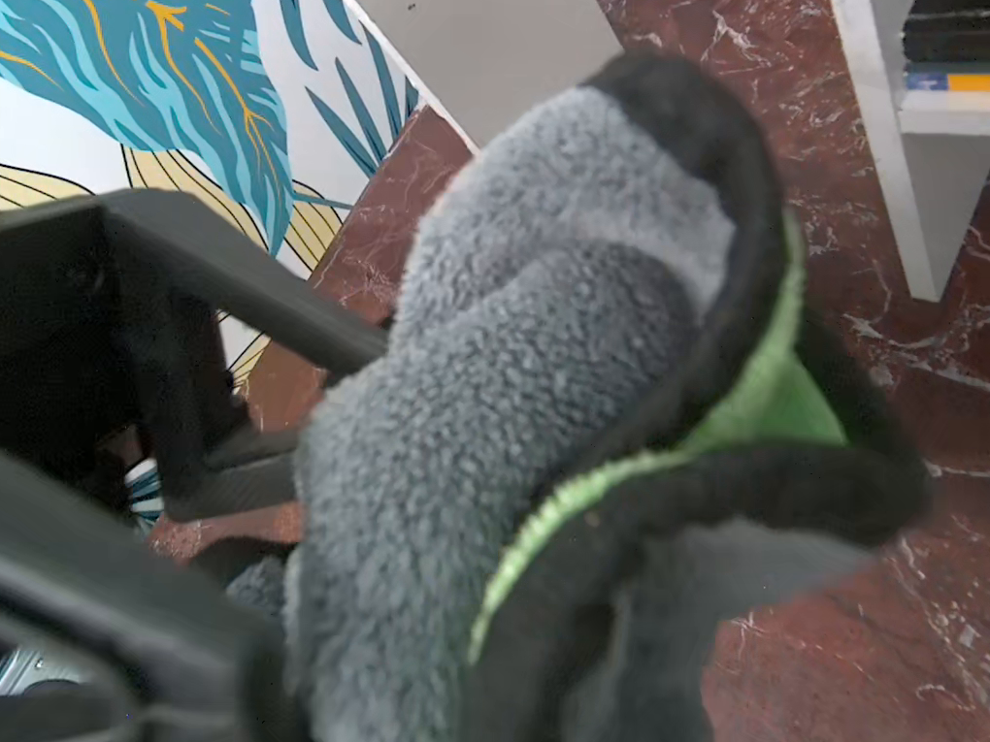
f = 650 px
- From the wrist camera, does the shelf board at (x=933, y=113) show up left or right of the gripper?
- From what I can see, right.
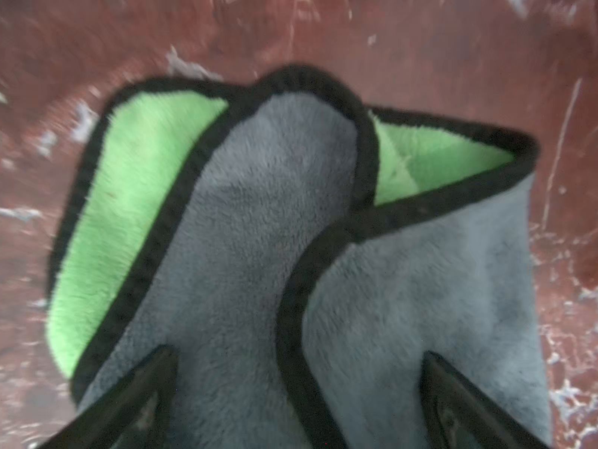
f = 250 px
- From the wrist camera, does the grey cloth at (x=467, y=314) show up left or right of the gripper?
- From what I can see, right.
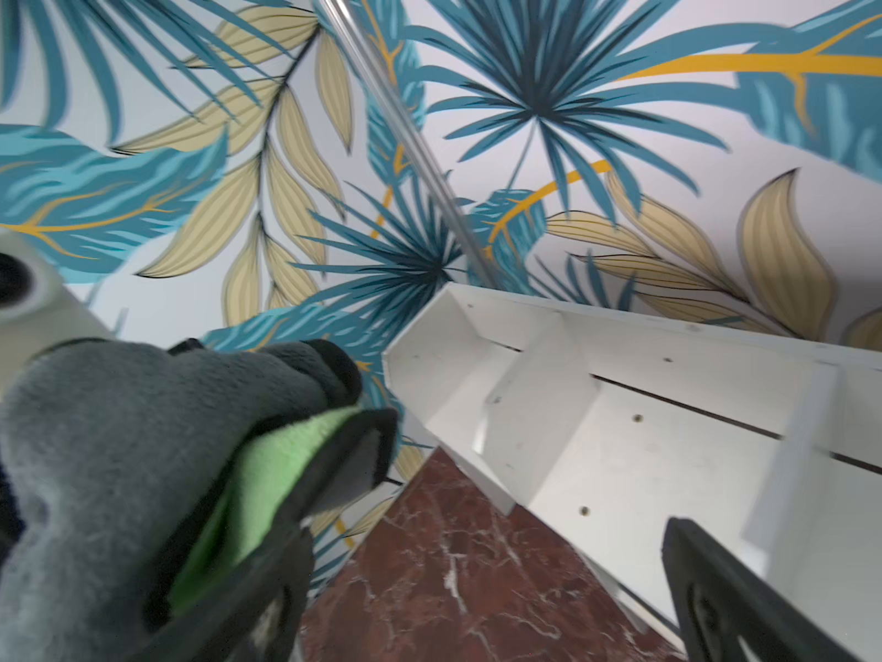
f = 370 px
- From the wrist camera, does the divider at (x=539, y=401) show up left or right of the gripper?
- From what I can see, right.
